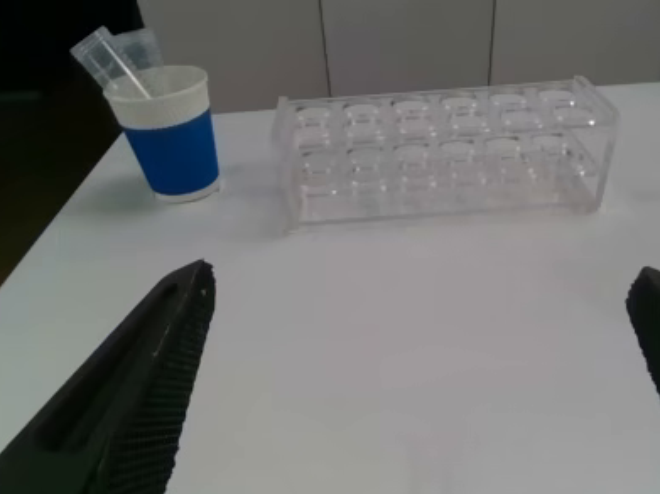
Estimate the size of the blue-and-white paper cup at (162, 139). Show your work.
Physical size ≈ 10.7 cm
Endpoints: (153, 67), (170, 201)
Apparent size = √((170 - 153)² + (201 - 67)²) = 135 px
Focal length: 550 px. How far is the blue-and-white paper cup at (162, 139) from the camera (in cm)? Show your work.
Distance from the camera = focal length · physical size / apparent size = 550 · 10.7 / 135 = 43.6 cm
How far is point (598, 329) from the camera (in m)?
0.315
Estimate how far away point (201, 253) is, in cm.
40.2
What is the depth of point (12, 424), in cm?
29.2
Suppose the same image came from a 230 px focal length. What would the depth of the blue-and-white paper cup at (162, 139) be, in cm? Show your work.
Distance from the camera = focal length · physical size / apparent size = 230 · 10.7 / 135 = 18.2 cm
